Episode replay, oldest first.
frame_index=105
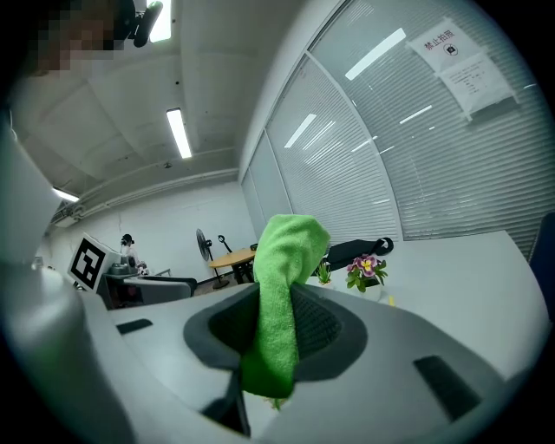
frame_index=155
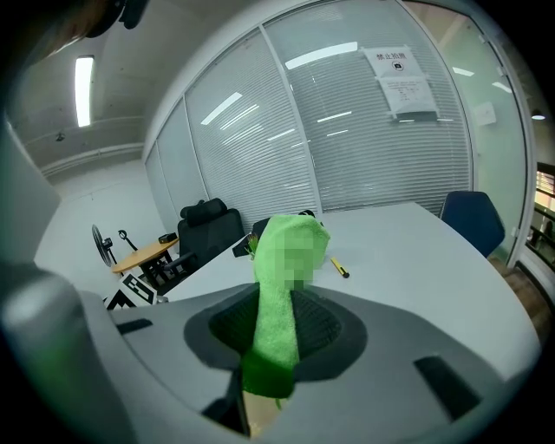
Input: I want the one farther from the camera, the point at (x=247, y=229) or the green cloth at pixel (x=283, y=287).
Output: point at (x=247, y=229)
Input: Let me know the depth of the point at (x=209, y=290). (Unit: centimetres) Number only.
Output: 37.4
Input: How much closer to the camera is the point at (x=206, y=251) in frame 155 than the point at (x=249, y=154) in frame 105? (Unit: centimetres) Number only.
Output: 134.4
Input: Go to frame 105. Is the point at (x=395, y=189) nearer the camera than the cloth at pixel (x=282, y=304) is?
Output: no
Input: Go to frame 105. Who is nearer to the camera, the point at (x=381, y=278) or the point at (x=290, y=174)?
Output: point at (x=381, y=278)
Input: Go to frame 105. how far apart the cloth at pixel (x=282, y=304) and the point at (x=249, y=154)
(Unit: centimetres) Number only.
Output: 264.3
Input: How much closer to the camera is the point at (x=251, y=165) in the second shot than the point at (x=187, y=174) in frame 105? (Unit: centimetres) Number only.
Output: 203.4
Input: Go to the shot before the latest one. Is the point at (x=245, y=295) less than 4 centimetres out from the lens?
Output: no
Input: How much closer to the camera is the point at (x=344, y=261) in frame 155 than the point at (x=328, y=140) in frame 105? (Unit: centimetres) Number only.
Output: 52.2
